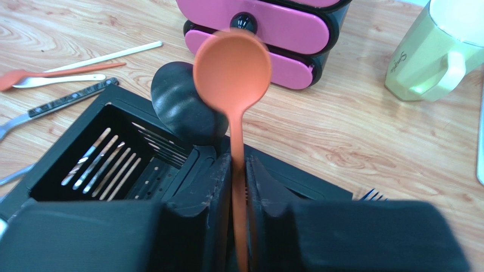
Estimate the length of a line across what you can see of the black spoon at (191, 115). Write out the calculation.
Physical size ≈ 5.3 cm
Opposite edges: (160, 67), (209, 144)
Size in pixels = √((209 - 160)² + (144 - 67)²) = 91 px
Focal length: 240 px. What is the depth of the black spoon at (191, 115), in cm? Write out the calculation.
Depth = focal length × physical size / size in pixels = 240 × 5.3 / 91 = 14.0 cm
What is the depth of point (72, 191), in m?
0.180
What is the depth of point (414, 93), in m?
0.298
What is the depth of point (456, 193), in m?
0.277
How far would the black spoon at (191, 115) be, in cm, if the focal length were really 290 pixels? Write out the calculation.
Depth = focal length × physical size / size in pixels = 290 × 5.3 / 91 = 16.9 cm
